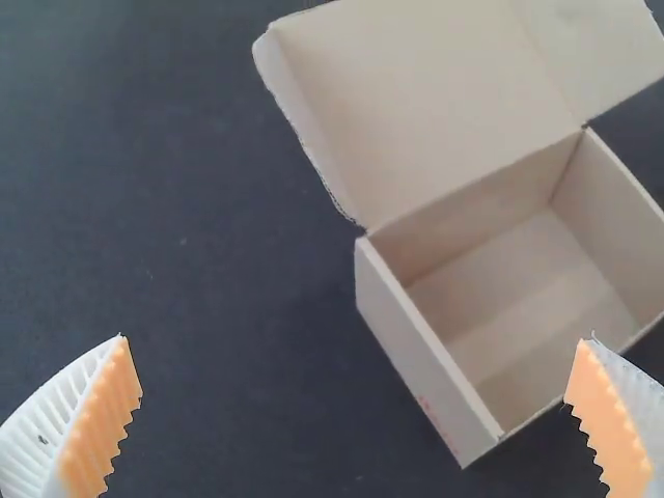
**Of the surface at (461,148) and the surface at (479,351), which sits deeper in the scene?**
The surface at (479,351)

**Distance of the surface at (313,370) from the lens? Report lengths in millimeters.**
About 354 millimeters

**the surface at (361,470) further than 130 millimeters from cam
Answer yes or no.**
Yes

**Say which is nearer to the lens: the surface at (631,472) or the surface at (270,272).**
The surface at (631,472)

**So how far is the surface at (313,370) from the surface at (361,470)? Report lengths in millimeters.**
About 71 millimeters

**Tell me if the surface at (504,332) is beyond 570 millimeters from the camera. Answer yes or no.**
No

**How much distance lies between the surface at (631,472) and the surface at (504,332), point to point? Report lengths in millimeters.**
About 282 millimeters

